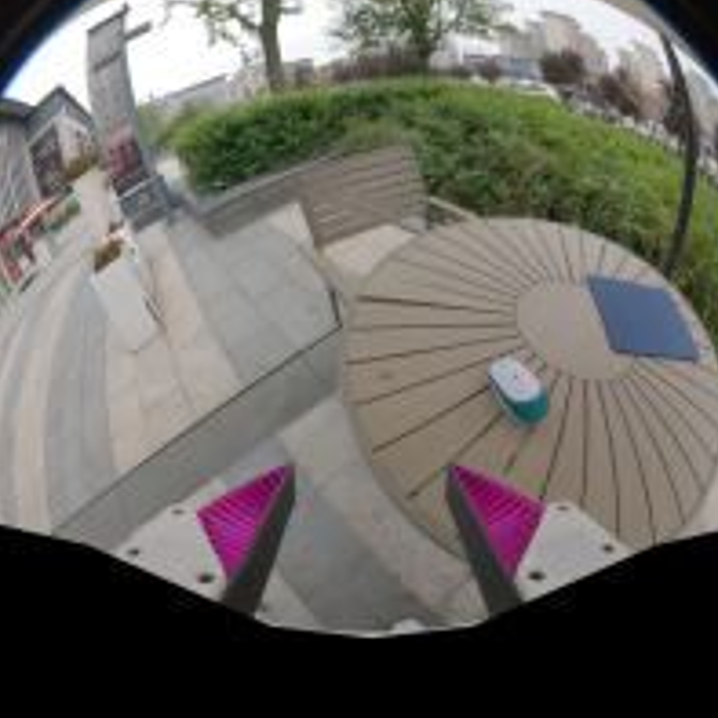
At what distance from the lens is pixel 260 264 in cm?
217.5

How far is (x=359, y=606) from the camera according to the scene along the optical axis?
795 millimetres

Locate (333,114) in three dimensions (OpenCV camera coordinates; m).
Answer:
(-0.307, -2.612, 2.672)

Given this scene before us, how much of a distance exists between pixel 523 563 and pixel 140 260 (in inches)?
113.21

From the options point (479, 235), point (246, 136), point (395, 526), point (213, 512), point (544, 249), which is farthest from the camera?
point (246, 136)

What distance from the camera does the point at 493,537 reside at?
0.086 meters

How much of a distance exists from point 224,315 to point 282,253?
0.689 metres

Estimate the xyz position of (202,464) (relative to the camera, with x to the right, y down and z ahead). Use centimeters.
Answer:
(-68.9, 46.5, 122.3)

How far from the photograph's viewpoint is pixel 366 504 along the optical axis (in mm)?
1032

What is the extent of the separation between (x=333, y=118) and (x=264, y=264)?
2004mm

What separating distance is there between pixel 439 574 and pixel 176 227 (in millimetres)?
4152

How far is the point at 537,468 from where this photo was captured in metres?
0.318

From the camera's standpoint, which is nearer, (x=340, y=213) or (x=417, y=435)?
(x=417, y=435)

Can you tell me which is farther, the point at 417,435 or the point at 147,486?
the point at 147,486

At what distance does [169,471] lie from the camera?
1212 millimetres

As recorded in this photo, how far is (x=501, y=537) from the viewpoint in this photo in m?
0.086

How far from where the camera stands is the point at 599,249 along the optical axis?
0.573 metres
